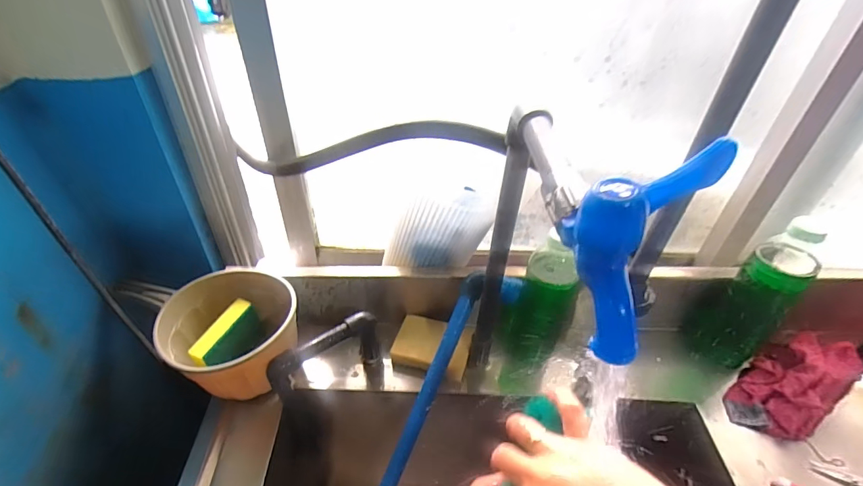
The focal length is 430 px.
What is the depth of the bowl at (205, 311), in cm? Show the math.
Edge pixels: (152, 333), (297, 333)
Actual size ≈ 19.9 cm
Size in pixels = 297 − 152 = 145 px
Distance from the camera = focal length × actual size / size in pixels = 430 × 19.9 / 145 = 59.0 cm
